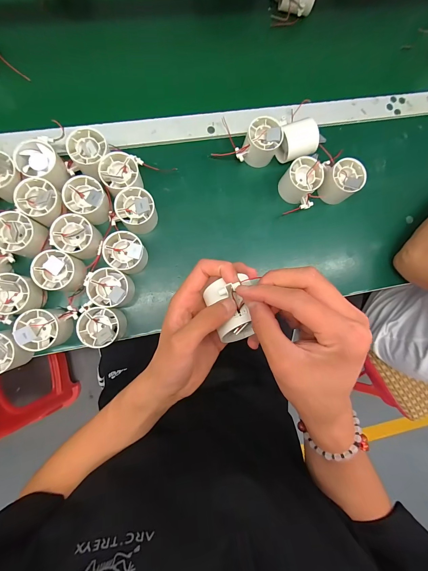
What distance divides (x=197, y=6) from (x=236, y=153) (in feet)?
2.56

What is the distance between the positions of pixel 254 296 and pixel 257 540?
188mm

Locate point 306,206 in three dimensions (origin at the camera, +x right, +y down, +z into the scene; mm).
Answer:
(150, -127, 431)

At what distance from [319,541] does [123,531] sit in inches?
6.14

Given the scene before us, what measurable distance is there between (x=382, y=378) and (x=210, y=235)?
2.134 ft

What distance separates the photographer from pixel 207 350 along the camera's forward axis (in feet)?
0.98

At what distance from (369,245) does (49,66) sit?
2.681ft

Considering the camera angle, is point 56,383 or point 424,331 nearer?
point 424,331

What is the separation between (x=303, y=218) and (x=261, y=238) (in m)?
0.08

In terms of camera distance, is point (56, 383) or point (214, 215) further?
point (56, 383)

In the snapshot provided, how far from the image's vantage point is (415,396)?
722 mm

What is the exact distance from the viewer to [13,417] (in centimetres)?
81.0

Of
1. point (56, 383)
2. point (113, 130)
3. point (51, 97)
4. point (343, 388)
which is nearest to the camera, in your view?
point (343, 388)

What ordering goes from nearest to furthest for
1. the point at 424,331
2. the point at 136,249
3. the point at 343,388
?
the point at 343,388 → the point at 136,249 → the point at 424,331

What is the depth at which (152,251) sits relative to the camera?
0.42m

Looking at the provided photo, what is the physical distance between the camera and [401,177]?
1.588ft

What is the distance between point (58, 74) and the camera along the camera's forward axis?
2.221 feet

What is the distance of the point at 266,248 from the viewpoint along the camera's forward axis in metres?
0.44

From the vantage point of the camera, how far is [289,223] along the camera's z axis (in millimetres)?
444

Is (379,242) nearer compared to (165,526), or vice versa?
(165,526)

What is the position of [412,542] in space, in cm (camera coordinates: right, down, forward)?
(20.4, 26.4, 27.5)

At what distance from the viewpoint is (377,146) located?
0.47 m

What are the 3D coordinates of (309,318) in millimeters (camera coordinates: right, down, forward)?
(72, 25, 204)
